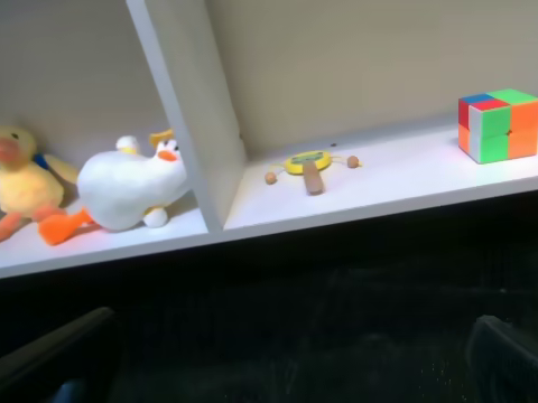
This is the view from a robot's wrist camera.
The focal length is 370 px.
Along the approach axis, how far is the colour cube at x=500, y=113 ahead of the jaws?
Around 9.2 in
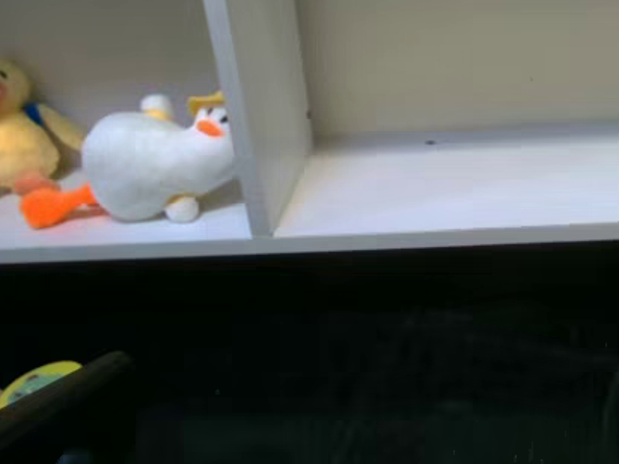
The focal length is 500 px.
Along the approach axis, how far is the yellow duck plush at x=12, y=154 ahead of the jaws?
Around 11.9 in
